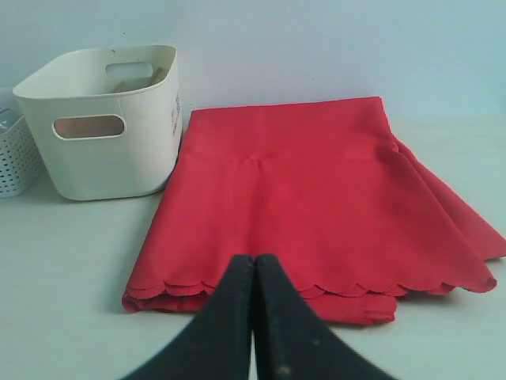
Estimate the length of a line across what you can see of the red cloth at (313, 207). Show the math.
True size ≈ 34.8 cm
Edges: (162, 198), (480, 217)
Size in the image = √((480 − 162)² + (217 − 198)²) = 319 px
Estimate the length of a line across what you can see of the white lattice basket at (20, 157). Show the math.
True size ≈ 10.1 cm
Edges: (21, 117), (21, 193)
Size in the image = 193 − 117 = 76 px
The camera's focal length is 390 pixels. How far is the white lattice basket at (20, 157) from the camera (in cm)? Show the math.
Depth = focal length × true size / size in the image = 390 × 10.1 / 76 = 51.8 cm
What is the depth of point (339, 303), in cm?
33.9
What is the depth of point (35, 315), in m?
0.348
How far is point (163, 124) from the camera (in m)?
0.483
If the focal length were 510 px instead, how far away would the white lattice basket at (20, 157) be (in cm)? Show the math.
Depth = focal length × true size / size in the image = 510 × 10.1 / 76 = 67.8 cm
